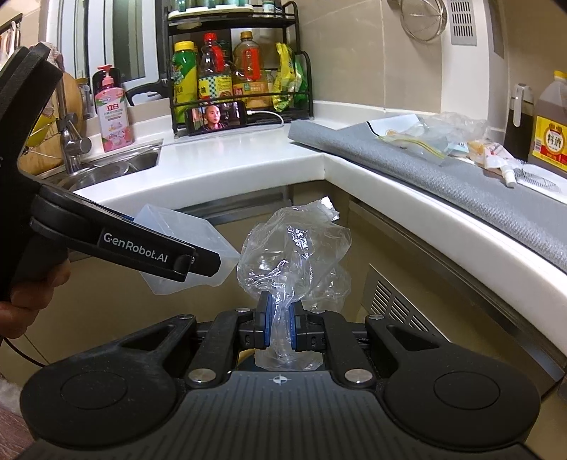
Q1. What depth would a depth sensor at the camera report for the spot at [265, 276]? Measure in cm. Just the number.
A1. 15

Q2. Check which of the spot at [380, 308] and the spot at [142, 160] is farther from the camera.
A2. spot at [142, 160]

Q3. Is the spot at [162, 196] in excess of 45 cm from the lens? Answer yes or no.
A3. No

